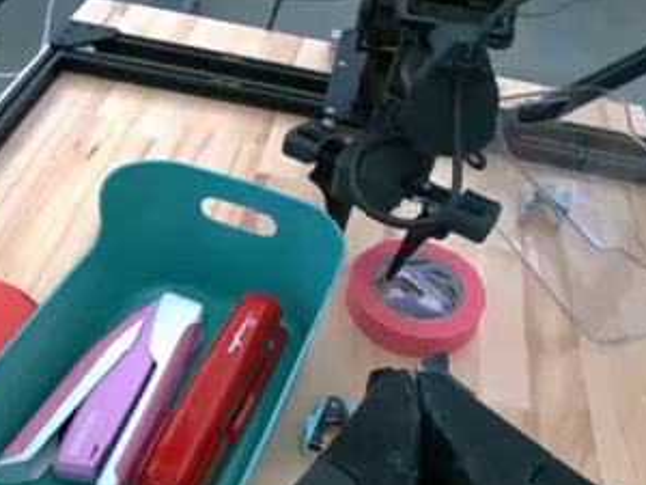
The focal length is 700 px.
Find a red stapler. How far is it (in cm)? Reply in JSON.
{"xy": [207, 421], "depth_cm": 44.7}
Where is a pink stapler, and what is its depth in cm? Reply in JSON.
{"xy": [113, 391], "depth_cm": 47.0}
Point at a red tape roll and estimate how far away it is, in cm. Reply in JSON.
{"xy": [408, 335], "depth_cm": 56.8}
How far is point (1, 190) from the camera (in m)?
0.637
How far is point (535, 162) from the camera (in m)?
0.811
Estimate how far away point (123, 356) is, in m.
0.490
